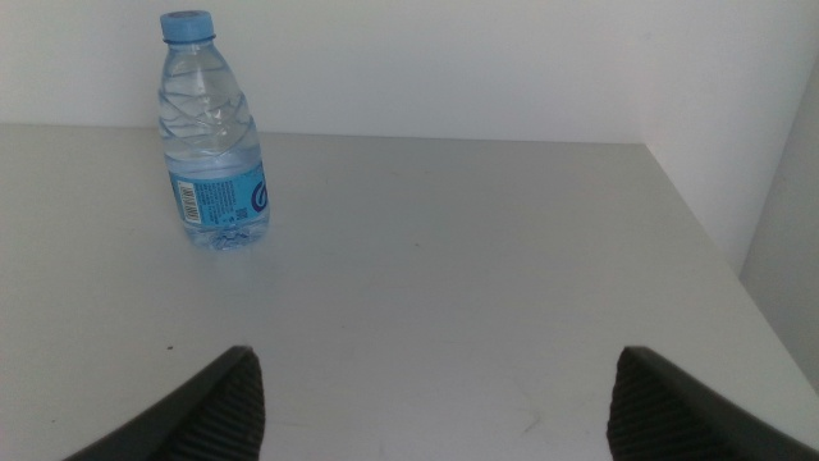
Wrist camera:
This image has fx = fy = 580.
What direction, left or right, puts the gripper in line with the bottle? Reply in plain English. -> The bottle? left.
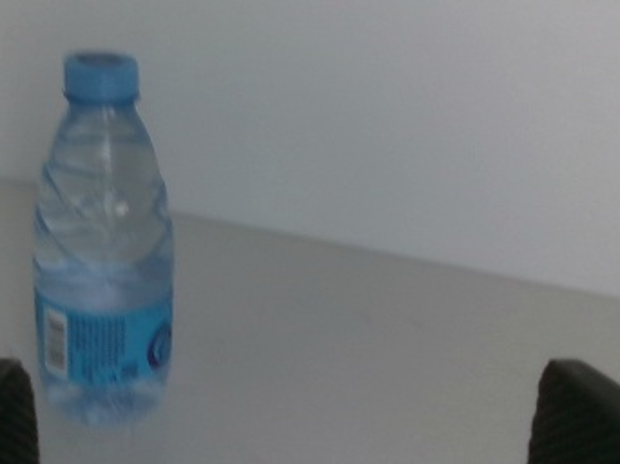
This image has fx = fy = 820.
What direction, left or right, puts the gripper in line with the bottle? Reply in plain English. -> The bottle? left.
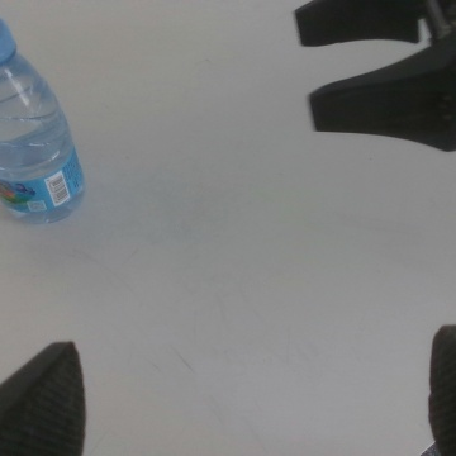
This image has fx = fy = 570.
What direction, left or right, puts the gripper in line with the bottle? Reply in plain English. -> The bottle? left.
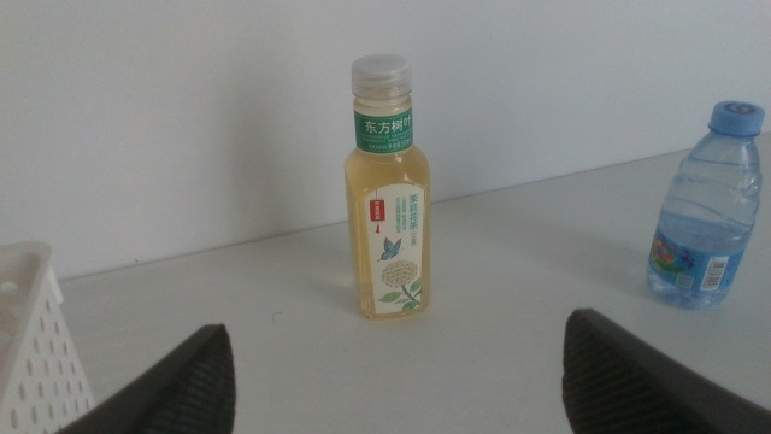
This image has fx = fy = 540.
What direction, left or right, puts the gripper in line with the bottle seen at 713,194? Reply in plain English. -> The bottle seen at 713,194? right.
